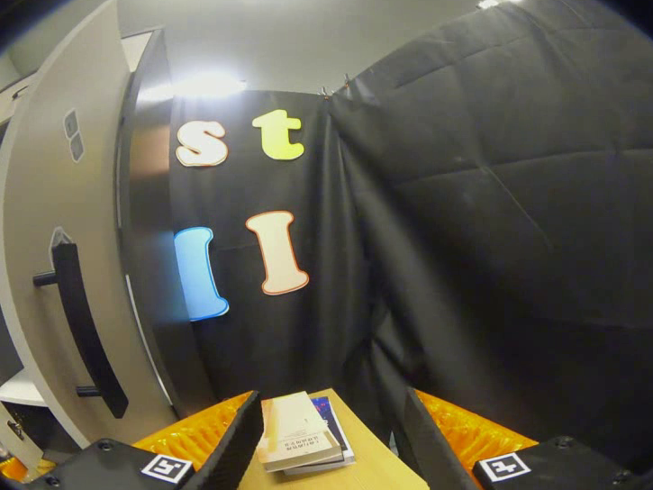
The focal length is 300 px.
distance from camera to the spot at 168,109?
a. 0.569 meters b. 0.314 meters
-> a. 0.569 meters
Which is the closer of the two, the spot at 512,456 or the spot at 460,174?
a. the spot at 512,456 b. the spot at 460,174
-> a. the spot at 512,456
Distance of the spot at 312,327 from the lens?
a. 0.991 meters b. 0.473 meters c. 2.075 meters d. 0.226 meters
-> a. 0.991 meters
closer one? the spot at 469,267 / the spot at 161,102
a. the spot at 469,267 b. the spot at 161,102
-> b. the spot at 161,102
Estimate the true distance between the spot at 469,267 and the spot at 161,102.
a. 0.117 meters b. 0.226 meters c. 0.436 meters d. 0.839 meters
-> d. 0.839 meters
What is the depth value of the spot at 361,96?
a. 1.941 meters b. 0.959 meters
-> b. 0.959 meters
what is distance between the spot at 361,96 and the spot at 312,327
a. 1.006 meters b. 0.104 meters c. 0.472 meters d. 0.222 meters
-> a. 1.006 meters
Estimate the real-world distance between the spot at 512,456 and the spot at 168,109.
a. 0.438 meters b. 0.837 meters
-> b. 0.837 meters
